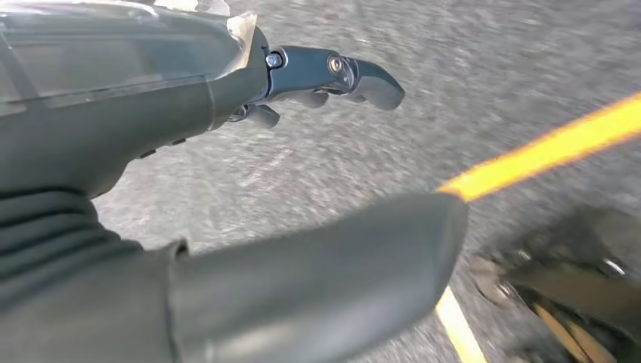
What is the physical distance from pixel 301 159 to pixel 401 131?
183mm

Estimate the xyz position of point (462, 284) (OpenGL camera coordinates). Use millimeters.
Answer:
(194, -138, -447)

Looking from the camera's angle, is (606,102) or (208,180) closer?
(606,102)

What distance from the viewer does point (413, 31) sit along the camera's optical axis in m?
0.443

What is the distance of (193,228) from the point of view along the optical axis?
2.489ft

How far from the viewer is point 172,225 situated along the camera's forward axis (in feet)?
2.631

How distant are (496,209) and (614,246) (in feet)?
0.392

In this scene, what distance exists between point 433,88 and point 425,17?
0.307ft

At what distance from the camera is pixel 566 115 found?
0.362 meters

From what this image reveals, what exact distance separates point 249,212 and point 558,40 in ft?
1.803

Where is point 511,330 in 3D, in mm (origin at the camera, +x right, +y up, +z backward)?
(245, -188, -417)

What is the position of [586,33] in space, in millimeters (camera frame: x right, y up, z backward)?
(283, 162, -345)

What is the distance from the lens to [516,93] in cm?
38.6

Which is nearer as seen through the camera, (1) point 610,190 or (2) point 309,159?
(1) point 610,190

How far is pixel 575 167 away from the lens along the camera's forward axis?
36.2 cm

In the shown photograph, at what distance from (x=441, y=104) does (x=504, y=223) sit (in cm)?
17.3

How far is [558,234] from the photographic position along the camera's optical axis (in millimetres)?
377

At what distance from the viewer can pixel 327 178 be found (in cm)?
54.6

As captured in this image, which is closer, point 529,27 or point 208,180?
point 529,27

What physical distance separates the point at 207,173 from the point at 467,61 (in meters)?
0.546

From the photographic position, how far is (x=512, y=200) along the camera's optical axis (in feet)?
1.313
